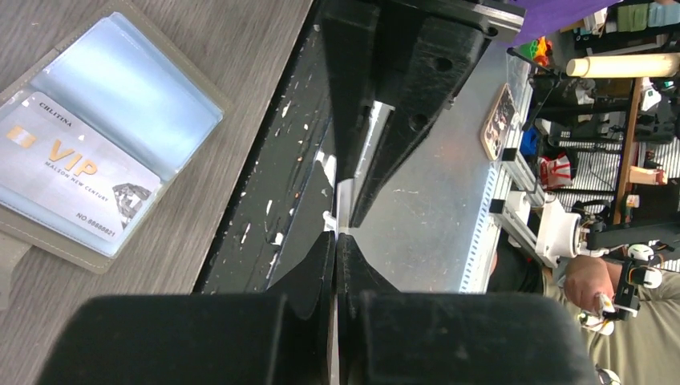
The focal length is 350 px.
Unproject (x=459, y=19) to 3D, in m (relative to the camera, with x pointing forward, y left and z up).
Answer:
(0.124, -0.043, 0.063)

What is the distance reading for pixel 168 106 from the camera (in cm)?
24.7

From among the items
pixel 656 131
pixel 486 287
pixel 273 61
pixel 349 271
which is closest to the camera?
pixel 349 271

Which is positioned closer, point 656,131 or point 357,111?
point 357,111

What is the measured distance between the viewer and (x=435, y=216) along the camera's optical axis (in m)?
0.54

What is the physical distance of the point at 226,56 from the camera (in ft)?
0.94

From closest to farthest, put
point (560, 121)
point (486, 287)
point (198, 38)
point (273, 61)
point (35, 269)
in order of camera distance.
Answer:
1. point (35, 269)
2. point (198, 38)
3. point (273, 61)
4. point (486, 287)
5. point (560, 121)

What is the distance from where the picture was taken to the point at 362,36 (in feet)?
0.43

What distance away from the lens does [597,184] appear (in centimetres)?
316.9

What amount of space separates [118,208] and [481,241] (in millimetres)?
602

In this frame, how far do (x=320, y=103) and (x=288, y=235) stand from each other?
13.9cm

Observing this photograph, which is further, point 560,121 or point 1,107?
point 560,121

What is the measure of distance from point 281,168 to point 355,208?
0.15m

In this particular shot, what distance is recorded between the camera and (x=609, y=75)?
554 millimetres

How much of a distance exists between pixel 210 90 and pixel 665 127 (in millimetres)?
3236

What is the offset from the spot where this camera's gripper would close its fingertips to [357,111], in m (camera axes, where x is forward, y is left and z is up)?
(0.014, -0.011, 0.057)

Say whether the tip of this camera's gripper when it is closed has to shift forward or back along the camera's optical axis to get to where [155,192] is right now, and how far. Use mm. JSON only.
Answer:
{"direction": "forward", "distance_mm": 98}

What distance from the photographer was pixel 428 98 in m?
0.14

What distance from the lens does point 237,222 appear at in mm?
306

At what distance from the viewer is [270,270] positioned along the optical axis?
33.3 cm

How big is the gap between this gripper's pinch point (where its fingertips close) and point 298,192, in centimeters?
20.5

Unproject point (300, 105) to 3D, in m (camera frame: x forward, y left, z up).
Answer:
(0.343, 0.039, 0.087)

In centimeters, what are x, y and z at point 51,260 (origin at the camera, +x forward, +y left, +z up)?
(21.5, 18.1, -4.2)

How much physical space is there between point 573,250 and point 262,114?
2.796ft

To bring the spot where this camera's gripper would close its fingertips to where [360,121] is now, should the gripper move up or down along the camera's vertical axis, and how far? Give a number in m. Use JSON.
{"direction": "up", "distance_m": 0.053}

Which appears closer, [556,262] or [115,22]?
[115,22]

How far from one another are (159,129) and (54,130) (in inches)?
2.29
